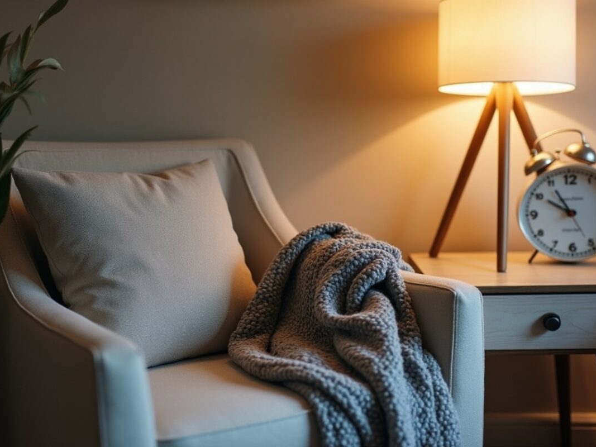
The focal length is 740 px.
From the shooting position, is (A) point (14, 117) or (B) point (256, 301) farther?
(A) point (14, 117)

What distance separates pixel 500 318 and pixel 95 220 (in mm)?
864

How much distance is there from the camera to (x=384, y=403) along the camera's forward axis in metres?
1.18

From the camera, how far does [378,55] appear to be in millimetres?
1998

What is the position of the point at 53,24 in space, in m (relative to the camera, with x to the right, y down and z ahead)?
(-0.64, -0.52, 1.95)

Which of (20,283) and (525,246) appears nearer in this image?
(20,283)

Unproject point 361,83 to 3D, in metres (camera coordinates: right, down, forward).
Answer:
(0.17, -0.38, 2.00)

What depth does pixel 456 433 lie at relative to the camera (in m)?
1.27

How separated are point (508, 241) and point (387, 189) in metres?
0.35

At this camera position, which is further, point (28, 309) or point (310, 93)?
point (310, 93)

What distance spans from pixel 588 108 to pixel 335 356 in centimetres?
111

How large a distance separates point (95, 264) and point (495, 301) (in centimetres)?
83

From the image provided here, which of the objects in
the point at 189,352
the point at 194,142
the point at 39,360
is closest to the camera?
the point at 39,360

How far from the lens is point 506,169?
175 cm

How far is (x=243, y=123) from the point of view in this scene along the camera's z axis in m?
2.01

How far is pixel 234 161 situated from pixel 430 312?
0.73 metres

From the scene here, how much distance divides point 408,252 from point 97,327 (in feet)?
3.70

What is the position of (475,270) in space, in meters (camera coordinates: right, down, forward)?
(0.42, 0.11, 1.76)

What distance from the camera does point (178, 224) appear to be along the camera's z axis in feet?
5.05

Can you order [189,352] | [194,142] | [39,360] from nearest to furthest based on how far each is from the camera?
[39,360] < [189,352] < [194,142]

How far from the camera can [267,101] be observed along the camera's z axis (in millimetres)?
2010

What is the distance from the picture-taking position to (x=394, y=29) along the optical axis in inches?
78.4

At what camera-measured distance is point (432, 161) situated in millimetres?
2038
